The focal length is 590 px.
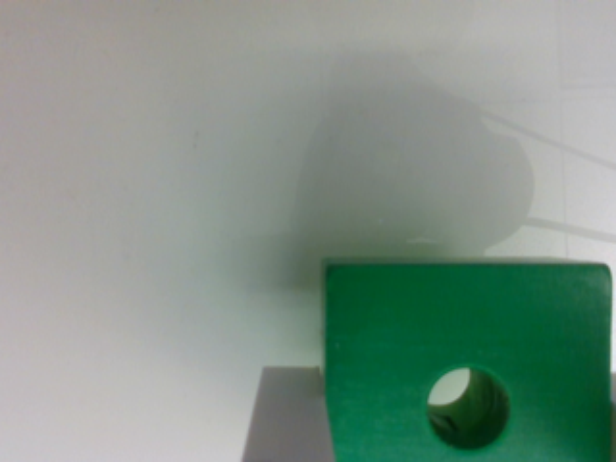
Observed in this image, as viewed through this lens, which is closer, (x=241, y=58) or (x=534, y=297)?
(x=534, y=297)

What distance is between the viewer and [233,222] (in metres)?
0.179

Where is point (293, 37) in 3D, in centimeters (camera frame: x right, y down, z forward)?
(-0.5, -5.7, 17.7)

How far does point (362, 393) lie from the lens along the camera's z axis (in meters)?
0.120

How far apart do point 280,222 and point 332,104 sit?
3.9cm

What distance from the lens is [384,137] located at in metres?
0.178

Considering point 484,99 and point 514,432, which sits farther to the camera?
point 484,99

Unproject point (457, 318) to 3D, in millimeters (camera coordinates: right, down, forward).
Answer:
(30, 18, 119)

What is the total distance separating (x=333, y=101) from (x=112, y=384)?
109mm

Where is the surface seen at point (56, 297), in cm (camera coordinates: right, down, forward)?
(-7.6, 2.1, 18.0)

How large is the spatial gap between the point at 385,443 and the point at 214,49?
121 millimetres

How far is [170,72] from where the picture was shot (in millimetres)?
178

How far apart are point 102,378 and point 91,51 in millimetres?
99

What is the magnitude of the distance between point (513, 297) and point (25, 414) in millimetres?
148

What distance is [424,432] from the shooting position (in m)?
0.119

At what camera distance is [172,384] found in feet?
0.594

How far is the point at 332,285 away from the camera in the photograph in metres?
0.120

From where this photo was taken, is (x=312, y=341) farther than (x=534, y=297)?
Yes

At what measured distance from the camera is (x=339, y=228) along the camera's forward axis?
17.9cm

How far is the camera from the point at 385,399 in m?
0.120

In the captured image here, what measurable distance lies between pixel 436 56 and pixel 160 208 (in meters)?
0.094
